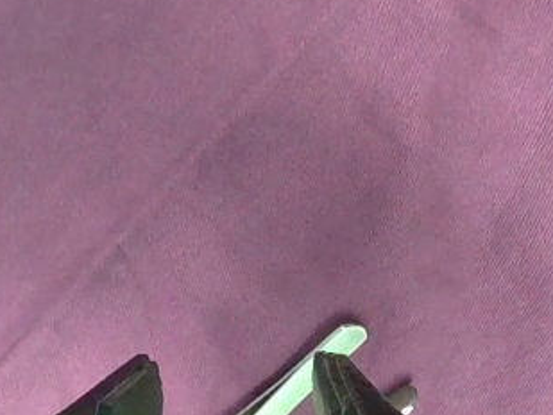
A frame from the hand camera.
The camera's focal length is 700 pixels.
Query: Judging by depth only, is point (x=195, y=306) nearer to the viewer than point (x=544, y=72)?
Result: no
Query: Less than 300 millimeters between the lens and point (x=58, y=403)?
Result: yes
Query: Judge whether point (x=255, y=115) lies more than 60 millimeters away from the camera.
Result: yes
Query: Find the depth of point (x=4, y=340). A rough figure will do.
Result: 177 millimeters
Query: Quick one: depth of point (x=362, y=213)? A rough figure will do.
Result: 158 millimeters
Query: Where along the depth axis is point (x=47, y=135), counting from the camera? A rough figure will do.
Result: 157 millimeters
